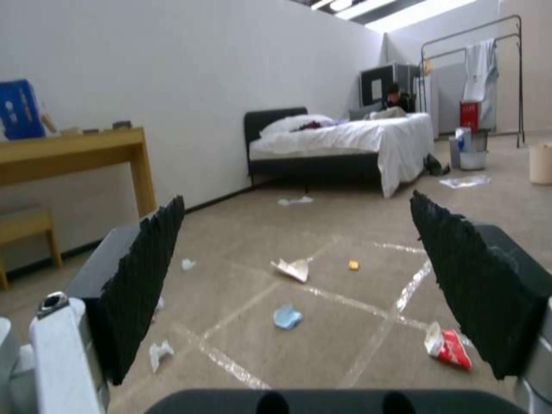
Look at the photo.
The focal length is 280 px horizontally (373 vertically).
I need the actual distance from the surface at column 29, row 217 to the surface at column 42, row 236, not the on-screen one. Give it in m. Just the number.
0.27

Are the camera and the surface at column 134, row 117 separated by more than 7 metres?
Nope

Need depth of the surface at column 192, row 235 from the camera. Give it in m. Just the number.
2.48

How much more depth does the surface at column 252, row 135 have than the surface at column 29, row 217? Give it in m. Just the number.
1.82

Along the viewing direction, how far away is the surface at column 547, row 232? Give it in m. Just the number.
1.53

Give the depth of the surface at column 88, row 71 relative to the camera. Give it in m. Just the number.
2.54

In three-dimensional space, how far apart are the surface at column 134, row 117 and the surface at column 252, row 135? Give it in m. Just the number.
1.54

